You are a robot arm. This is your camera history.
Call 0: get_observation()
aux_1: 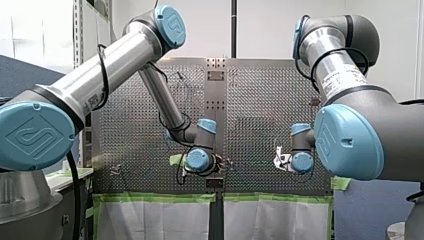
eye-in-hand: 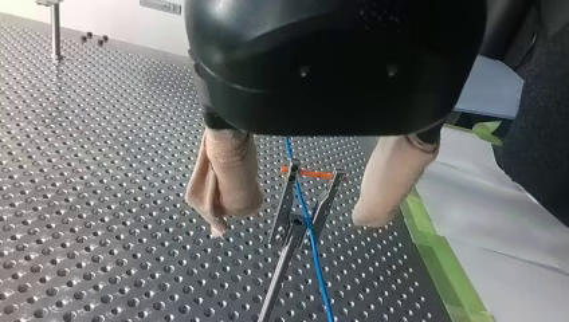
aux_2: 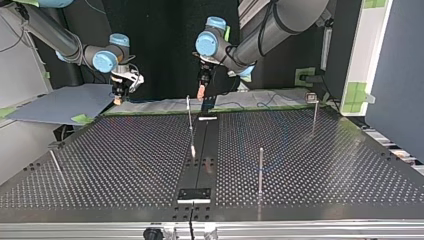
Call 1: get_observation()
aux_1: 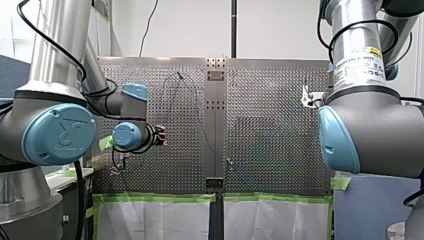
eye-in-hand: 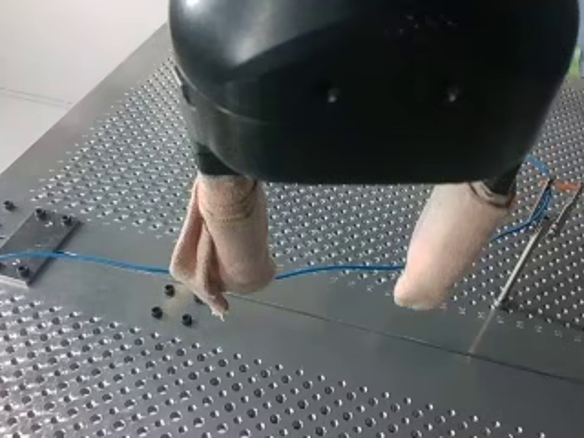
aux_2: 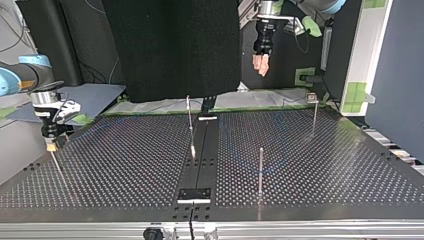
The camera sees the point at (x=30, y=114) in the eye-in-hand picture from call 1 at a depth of 194 cm.
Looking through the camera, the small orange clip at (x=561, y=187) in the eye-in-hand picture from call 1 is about 49 cm away.
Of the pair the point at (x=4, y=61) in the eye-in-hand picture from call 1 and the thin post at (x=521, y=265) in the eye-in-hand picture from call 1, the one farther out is the point at (x=4, y=61) in the eye-in-hand picture from call 1.
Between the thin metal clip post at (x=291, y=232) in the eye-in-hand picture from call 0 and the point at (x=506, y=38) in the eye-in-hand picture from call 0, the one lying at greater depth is the point at (x=506, y=38) in the eye-in-hand picture from call 0.
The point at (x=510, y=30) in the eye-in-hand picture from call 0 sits 122 cm from the camera.
